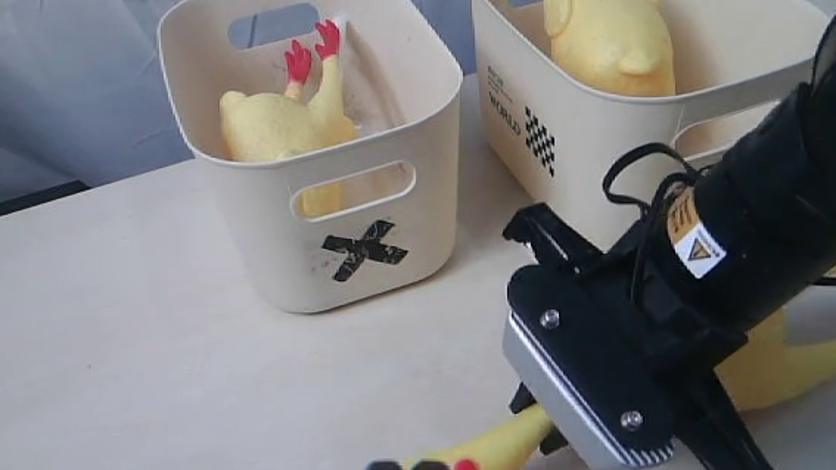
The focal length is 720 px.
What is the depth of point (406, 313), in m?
0.519
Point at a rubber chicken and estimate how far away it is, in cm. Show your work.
Position in the image: (612, 43)
Edges: (552, 47), (673, 47)
Size in the image = 673 - 552 = 121 px
True size: about 8.5 cm
Distance = focal length * true size / size in the image = 720 * 8.5 / 121 = 50.6 cm
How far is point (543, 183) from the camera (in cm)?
55.2
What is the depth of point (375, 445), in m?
0.449
